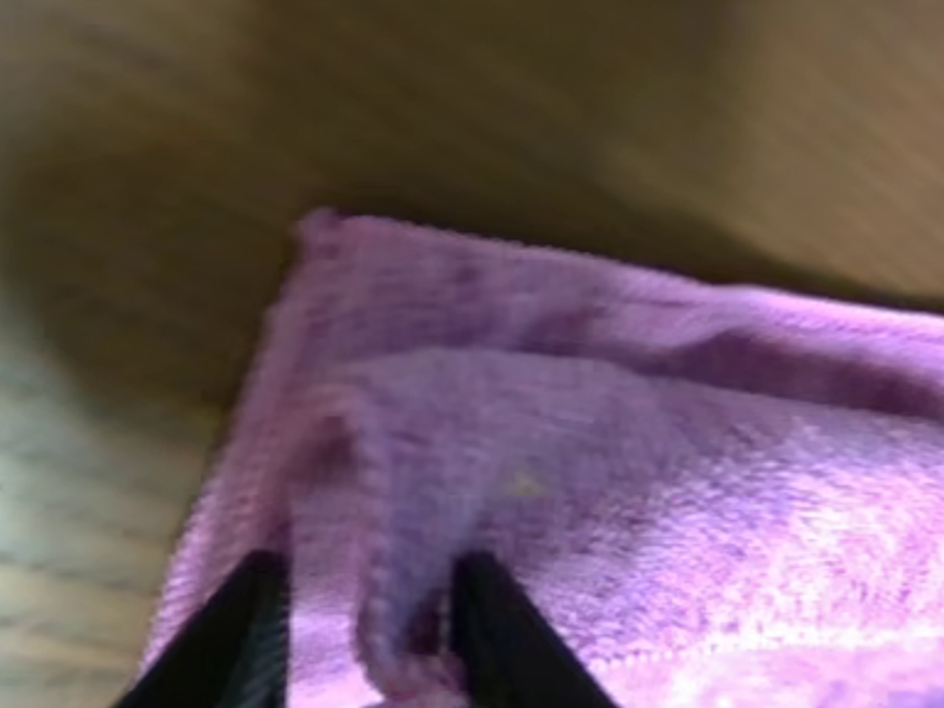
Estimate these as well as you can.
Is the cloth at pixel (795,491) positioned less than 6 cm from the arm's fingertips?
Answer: nope
